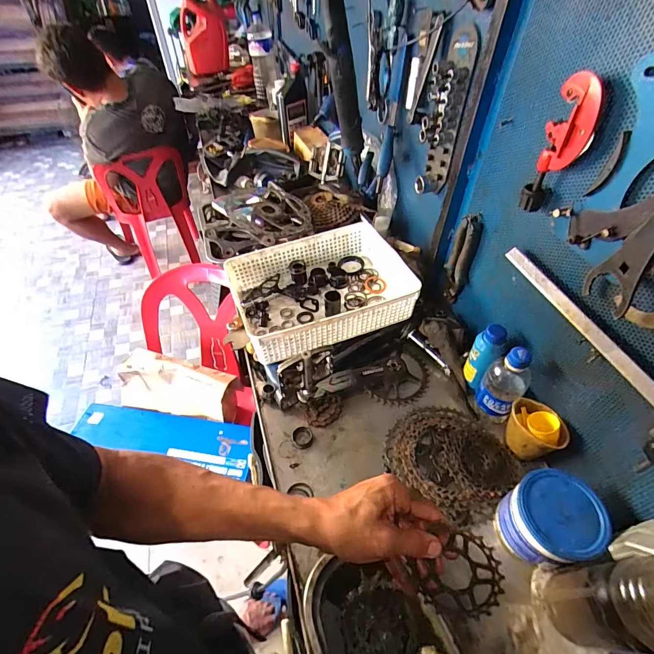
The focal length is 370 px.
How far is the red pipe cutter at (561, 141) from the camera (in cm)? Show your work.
Opposite edges: (593, 72), (534, 211)
Real size across the line of sight: about 17.6 cm
Apparent size = sqrt((593 - 534)^2 + (211 - 72)^2) = 151 px
Depth = focal length * real size / apparent size = 370 * 17.6 / 151 = 43.1 cm
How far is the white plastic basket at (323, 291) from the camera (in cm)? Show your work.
Opposite edges: (242, 323), (409, 267)
Real size across the line of sight: about 35.9 cm
Apparent size = sqrt((409 - 242)^2 + (323 - 267)^2) = 176 px
Depth = focal length * real size / apparent size = 370 * 35.9 / 176 = 75.5 cm
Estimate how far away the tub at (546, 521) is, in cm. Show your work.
Opposite edges: (494, 519), (611, 519)
Real size across the line of sight: about 15.6 cm
Apparent size = 611 - 494 = 117 px
Depth = focal length * real size / apparent size = 370 * 15.6 / 117 = 49.3 cm
